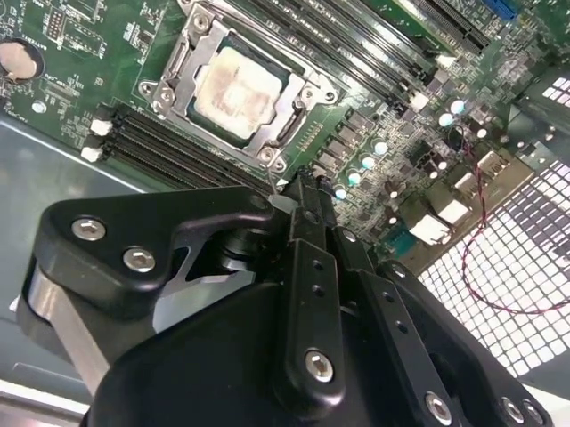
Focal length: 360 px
Prompt: Depth of the cover plate at (x=294, y=120) from the viewer?
1. 56cm
2. 35cm
3. 22cm
4. 91cm
Response: 3.

Prompt: How far into the scene is the socket at (x=158, y=93), counting from the camera?
1. 21cm
2. 111cm
3. 36cm
4. 63cm
Response: 1.

Prompt: Tell me the distance from the viewpoint to the spot at (x=240, y=61).
1. 7cm
2. 12cm
3. 19cm
Response: 3.

